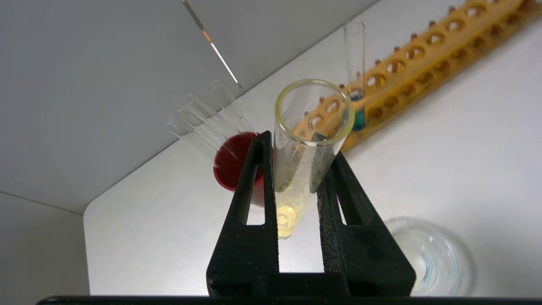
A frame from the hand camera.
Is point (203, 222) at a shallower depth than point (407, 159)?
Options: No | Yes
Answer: No
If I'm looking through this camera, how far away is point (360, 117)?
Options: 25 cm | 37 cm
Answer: 37 cm
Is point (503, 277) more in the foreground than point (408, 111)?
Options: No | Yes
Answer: Yes
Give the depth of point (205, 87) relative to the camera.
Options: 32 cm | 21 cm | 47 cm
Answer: 47 cm
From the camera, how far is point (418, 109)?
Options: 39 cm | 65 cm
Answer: 39 cm
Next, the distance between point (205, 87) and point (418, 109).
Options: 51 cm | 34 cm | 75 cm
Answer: 34 cm
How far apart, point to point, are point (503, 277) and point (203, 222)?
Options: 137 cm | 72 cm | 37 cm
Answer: 37 cm
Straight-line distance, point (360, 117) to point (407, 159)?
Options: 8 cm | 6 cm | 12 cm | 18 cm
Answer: 8 cm
